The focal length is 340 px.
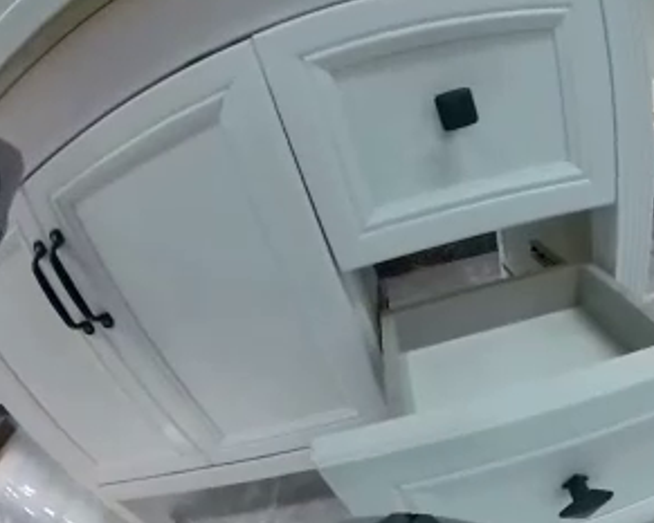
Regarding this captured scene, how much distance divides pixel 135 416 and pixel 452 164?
1.708ft

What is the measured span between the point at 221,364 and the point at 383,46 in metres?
0.371

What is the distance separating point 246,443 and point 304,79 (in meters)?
0.438

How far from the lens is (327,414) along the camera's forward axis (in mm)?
422

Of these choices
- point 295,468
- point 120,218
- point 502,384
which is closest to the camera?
point 502,384

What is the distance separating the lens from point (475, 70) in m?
0.274

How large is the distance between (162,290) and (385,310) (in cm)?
25.2

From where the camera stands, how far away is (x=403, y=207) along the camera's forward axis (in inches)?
12.67

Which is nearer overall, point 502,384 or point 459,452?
point 459,452

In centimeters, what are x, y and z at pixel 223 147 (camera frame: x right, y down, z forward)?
(-9.5, -10.4, 32.2)

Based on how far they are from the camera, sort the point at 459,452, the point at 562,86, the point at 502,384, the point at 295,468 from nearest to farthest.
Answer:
1. the point at 459,452
2. the point at 562,86
3. the point at 502,384
4. the point at 295,468

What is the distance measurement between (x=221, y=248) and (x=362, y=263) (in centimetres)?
14.3

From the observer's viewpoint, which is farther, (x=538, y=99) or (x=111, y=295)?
(x=111, y=295)

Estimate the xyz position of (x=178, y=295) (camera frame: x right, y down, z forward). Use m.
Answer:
(-0.165, 0.032, 0.383)

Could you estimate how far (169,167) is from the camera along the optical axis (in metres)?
0.334

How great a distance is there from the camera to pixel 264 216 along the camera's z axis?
0.341 m

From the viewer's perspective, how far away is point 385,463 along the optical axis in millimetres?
147

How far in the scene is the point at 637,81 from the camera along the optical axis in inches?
9.37

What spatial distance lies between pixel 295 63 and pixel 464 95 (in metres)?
0.141

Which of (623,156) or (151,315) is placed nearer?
(623,156)

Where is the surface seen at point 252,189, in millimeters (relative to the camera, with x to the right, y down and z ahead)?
(-69, -67, 333)

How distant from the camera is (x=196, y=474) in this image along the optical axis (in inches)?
18.70

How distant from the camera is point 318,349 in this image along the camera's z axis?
0.387 meters
